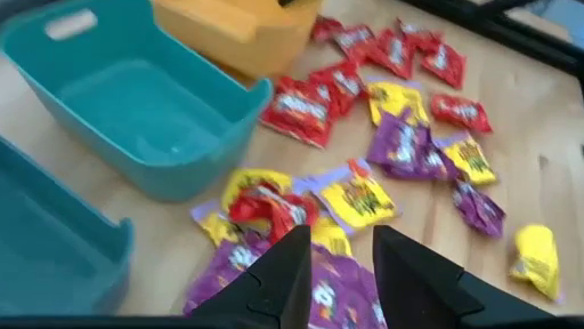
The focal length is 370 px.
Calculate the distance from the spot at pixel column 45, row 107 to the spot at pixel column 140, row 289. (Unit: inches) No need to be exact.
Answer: 8
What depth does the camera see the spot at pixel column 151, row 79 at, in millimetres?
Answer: 418
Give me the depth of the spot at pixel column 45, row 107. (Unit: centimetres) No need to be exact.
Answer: 37
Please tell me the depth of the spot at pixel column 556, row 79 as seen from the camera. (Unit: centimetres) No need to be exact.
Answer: 61
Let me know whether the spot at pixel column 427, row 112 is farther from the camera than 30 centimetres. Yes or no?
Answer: Yes.
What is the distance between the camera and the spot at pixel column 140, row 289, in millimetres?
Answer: 288
